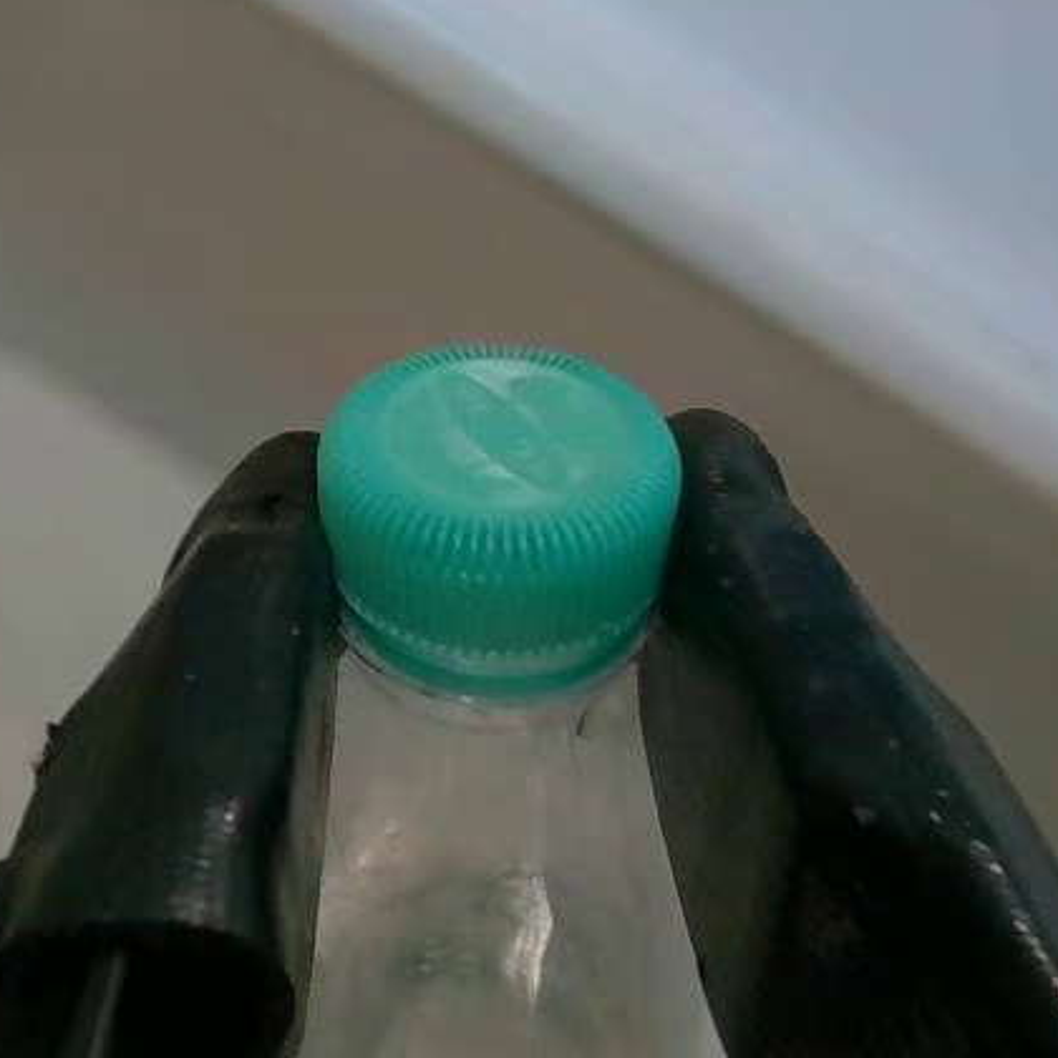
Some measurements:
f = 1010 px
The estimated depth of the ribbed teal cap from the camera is 8 cm.
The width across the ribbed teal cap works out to 3 cm.
